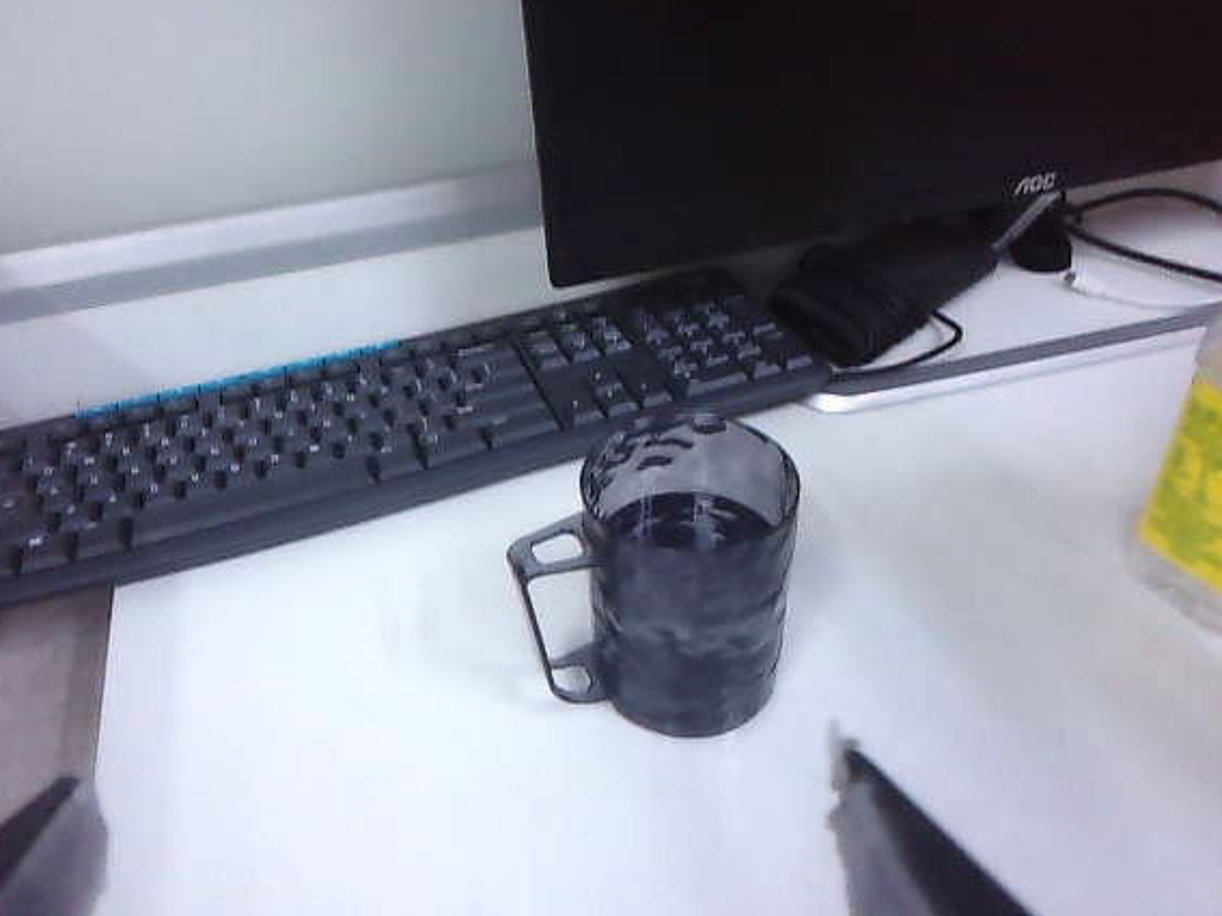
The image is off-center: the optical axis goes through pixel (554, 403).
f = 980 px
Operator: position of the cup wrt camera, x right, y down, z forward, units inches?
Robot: [2.0, 2.0, 15.7]
